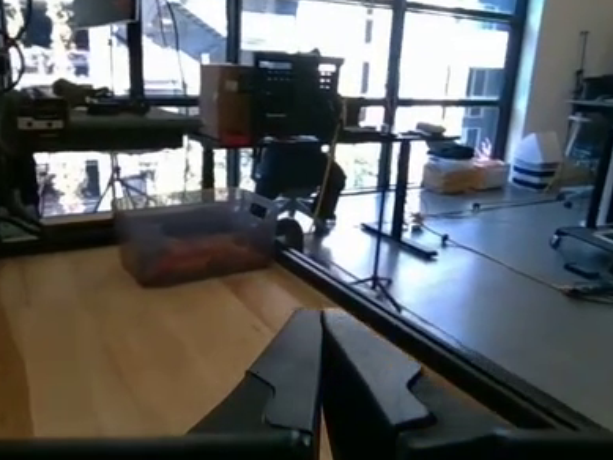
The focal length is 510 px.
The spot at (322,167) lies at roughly 3.18 m from the camera.
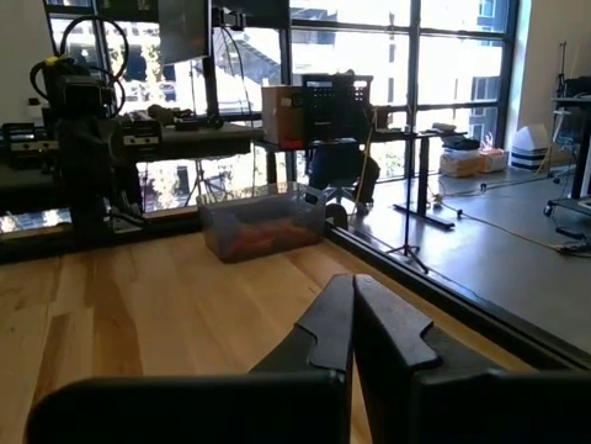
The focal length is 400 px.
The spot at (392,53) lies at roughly 4.41 m from the camera.
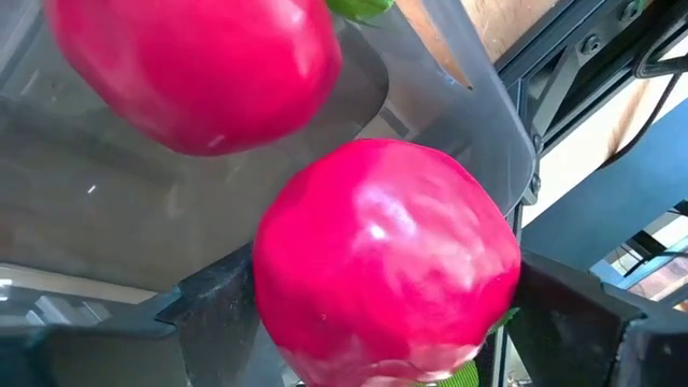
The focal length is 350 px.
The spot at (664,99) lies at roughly 0.26 m from the camera.
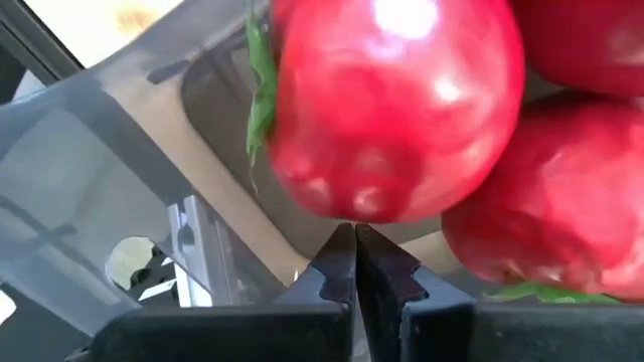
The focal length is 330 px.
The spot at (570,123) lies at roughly 0.08 m from the camera.
